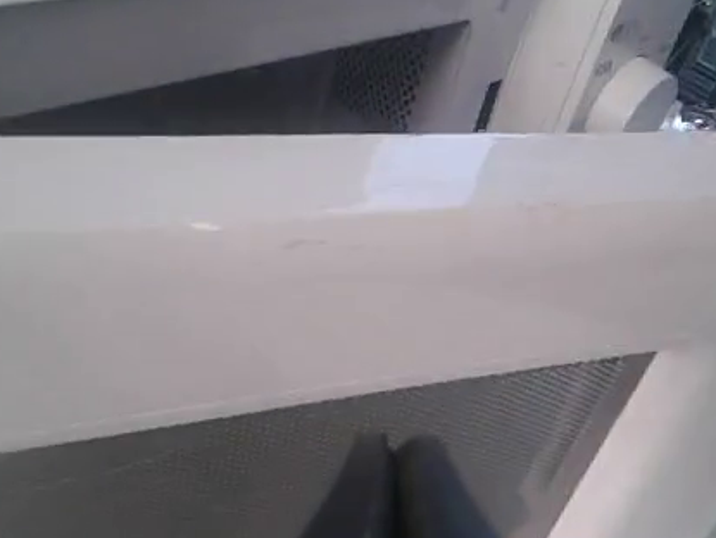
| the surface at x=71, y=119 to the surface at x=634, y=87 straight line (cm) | 21 |
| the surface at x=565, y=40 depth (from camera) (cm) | 31 |
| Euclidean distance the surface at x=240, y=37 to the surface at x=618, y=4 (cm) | 16 |
